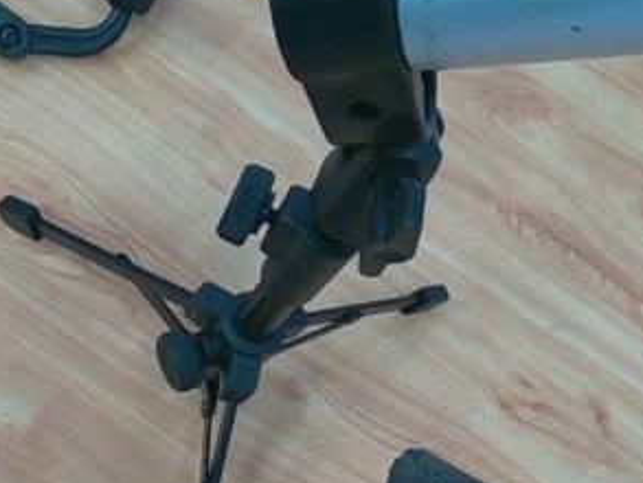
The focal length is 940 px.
[request] distance from camera to the spot at pixel <128, 367>?
[reply] Approximately 0.377 meters
[request] Give me the depth of the spot at pixel <543, 91>.
[reply] Approximately 0.504 meters
[request] Which object has the greater depth, the spot at pixel <409, 299> or the spot at pixel <16, 470>?
[reply] The spot at pixel <409, 299>
[request] Which one is closer up, the spot at pixel <181, 176> or the spot at pixel <53, 420>?
[reply] The spot at pixel <53, 420>
[request] depth from camera for the spot at pixel <556, 413>
[reply] Approximately 0.433 meters
[request] Estimate the distance that separates the spot at pixel <181, 176> and the spot at pixel <543, 91>.
[reply] Approximately 0.193 meters
